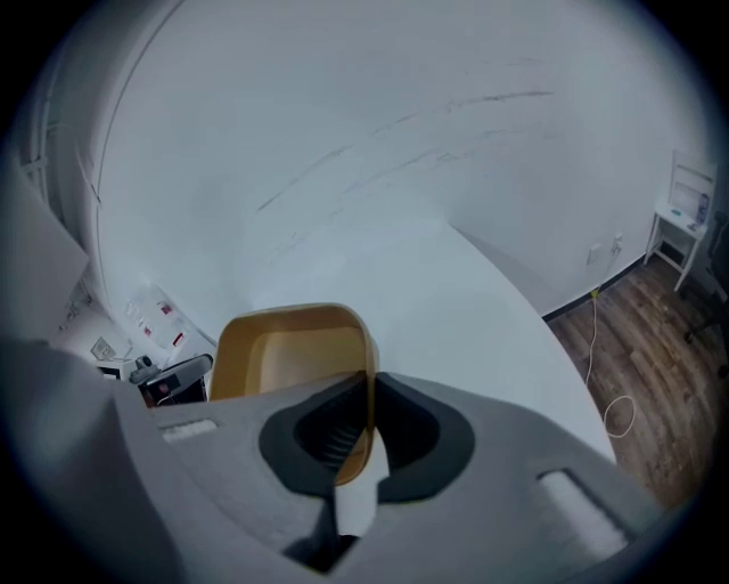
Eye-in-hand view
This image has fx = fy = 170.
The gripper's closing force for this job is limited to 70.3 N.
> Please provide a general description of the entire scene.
A gripper with dark fingertips holds the rim of a yellowish-tan plastic container above a white surface. The wall behind is pale and bears several dark scuff marks. To the right, there is a wood-look floor with a light-coloured cable, a small white desk and part of a dark chair.
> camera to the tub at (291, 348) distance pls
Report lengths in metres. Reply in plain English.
The depth is 0.151m.
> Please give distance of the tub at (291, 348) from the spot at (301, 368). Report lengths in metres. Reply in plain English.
I get 0.022m.
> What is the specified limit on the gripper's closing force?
70.3 N
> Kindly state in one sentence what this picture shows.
The picture shows a wide-angle view of a gripper grasping the edge of a yellowish-tan container over a white surface in a room with pale walls.
